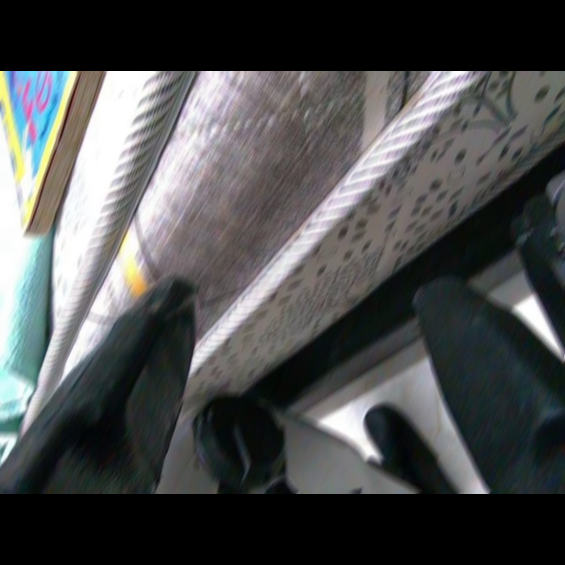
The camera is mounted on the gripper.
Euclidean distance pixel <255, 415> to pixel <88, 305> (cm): 16.2
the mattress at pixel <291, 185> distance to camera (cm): 12.1
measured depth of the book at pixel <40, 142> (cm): 17.7
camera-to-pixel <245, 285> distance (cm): 15.8
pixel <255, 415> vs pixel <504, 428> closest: pixel <504, 428>
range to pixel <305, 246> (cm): 14.0
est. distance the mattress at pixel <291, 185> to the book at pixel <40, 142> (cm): 14.2
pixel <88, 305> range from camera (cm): 17.3
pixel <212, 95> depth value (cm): 10.0
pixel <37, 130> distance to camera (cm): 17.8
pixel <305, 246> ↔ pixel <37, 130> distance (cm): 15.2
